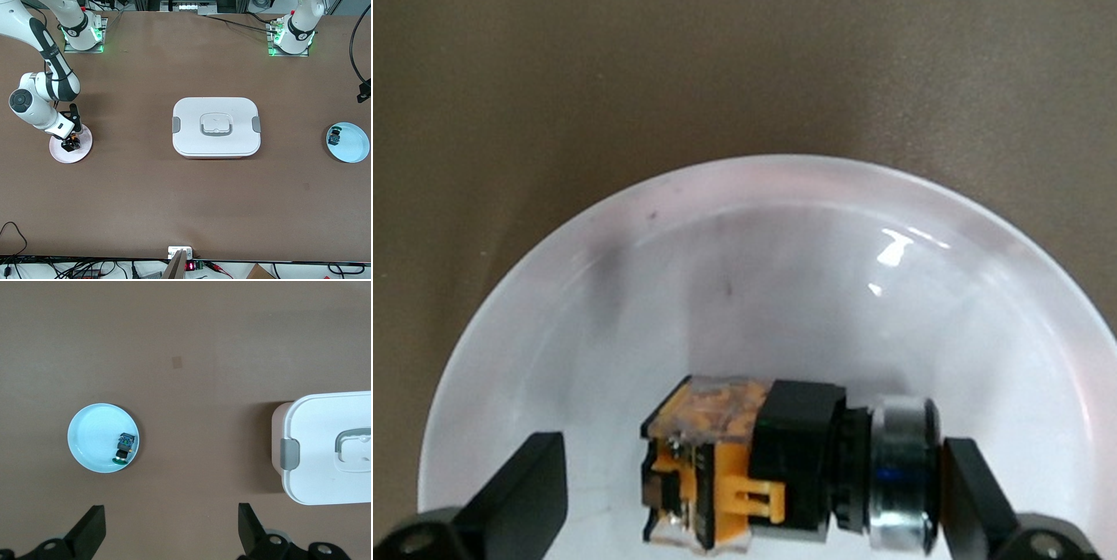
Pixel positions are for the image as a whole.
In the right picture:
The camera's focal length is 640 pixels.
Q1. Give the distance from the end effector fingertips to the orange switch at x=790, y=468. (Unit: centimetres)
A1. 2.4 cm.

